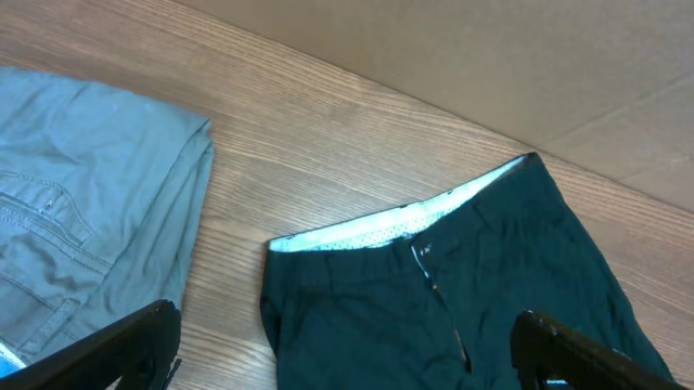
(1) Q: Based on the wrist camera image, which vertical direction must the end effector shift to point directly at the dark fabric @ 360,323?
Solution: Needs to go down.
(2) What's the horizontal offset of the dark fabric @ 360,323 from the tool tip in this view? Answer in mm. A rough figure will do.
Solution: Around 14 mm to the right.
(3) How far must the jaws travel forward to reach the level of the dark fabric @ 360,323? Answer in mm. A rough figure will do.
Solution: 233 mm.
